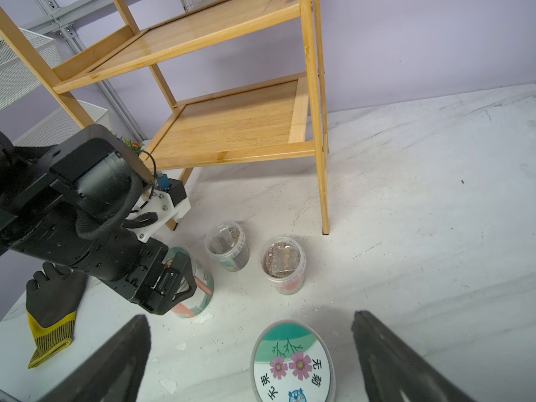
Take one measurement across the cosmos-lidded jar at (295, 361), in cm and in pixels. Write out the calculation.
Real span: about 8.0 cm
Opposite edges: (251, 361), (330, 361)
Apparent span = 330 - 251 = 79 px
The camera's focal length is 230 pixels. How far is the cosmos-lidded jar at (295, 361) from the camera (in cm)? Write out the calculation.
Depth = focal length * real span / apparent span = 230 * 8.0 / 79 = 23.3 cm
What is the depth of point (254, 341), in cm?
33.0
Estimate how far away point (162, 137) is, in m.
0.445
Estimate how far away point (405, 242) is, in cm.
35.5
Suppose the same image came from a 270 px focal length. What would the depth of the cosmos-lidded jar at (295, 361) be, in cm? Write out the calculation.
Depth = focal length * real span / apparent span = 270 * 8.0 / 79 = 27.3 cm
